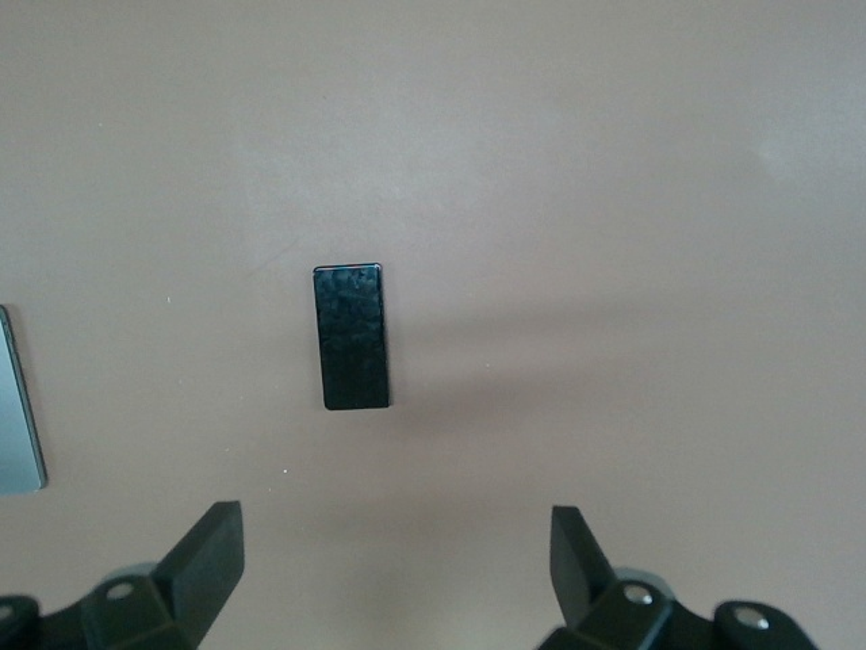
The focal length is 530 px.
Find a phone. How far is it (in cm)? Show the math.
Position in the image: (349, 308)
Edges: (346, 265), (357, 407)
Apparent size = √((357 − 346)² + (407 − 265)²) = 142 px
Physical size ≈ 15.5 cm
Distance = focal length × physical size / apparent size = 530 × 15.5 / 142 = 57.9 cm
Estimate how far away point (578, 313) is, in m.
0.573
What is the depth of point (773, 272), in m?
0.570
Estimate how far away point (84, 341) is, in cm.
56.4
